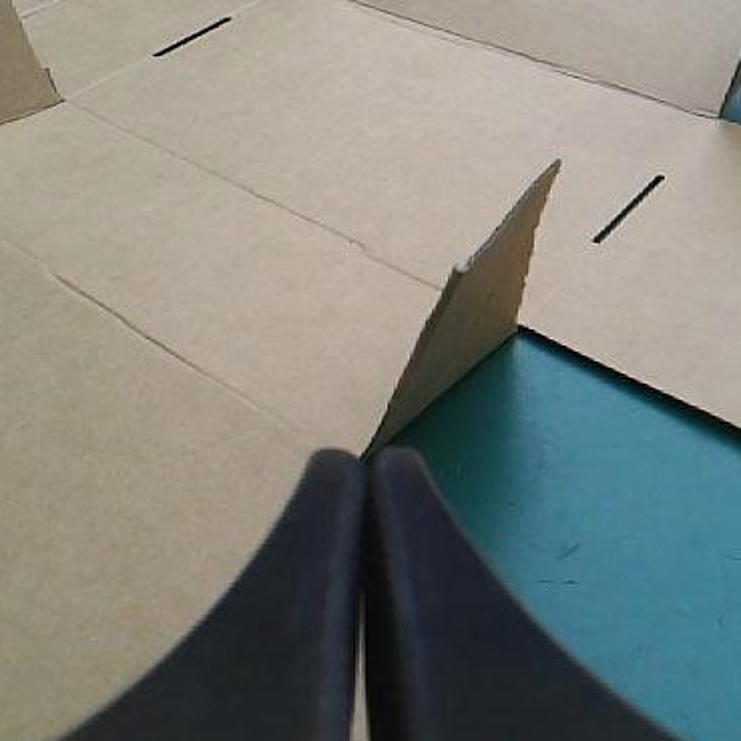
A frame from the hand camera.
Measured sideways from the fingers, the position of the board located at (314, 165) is 2.1 centimetres left.
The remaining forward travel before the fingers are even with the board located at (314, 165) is 35.0 centimetres.
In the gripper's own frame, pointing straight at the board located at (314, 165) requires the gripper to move down.
